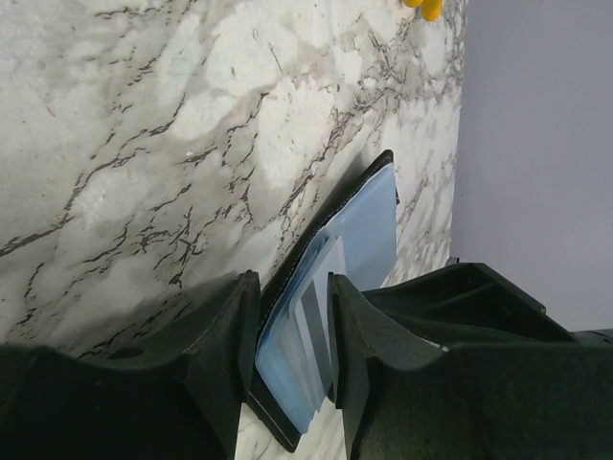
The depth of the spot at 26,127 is 80 millimetres.
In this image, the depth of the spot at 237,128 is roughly 135 millimetres.
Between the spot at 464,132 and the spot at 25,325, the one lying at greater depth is the spot at 464,132.
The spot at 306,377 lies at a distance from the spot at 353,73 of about 172 millimetres.
